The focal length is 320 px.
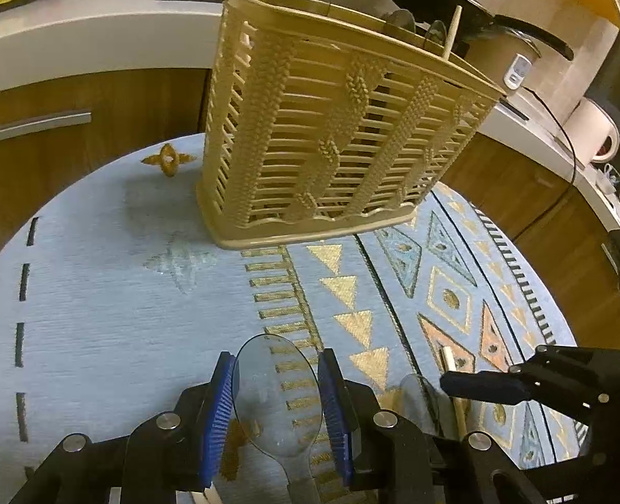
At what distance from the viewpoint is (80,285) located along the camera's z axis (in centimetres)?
14.4

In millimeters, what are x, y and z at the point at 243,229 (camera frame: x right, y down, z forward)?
(-39, -14, 186)

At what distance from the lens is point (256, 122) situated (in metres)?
0.129

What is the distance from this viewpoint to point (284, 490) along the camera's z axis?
119mm

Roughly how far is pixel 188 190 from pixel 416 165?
6.24 inches

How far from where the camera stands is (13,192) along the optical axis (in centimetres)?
21.6

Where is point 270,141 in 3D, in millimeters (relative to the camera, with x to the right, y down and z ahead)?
(-17, -51, 140)

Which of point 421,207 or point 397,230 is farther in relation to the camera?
point 421,207

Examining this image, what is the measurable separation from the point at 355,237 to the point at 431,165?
0.262ft

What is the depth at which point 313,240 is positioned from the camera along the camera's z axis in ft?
0.719

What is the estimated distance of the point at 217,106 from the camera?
148 mm

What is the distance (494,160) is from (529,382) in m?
0.496

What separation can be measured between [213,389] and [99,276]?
11.6cm

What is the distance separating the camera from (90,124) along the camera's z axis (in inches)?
8.43

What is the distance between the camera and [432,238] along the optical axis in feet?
0.888

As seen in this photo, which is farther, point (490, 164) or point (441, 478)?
point (490, 164)

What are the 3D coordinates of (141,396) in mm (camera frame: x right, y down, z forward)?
(-79, 68, 124)

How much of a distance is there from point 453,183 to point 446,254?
12.32 inches

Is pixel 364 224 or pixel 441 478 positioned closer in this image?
pixel 441 478

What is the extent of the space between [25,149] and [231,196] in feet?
0.753

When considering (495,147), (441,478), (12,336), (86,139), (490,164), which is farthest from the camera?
(490,164)

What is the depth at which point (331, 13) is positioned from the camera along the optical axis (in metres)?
0.152

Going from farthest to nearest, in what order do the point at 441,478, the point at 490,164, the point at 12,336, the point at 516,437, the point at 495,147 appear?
1. the point at 490,164
2. the point at 495,147
3. the point at 516,437
4. the point at 12,336
5. the point at 441,478
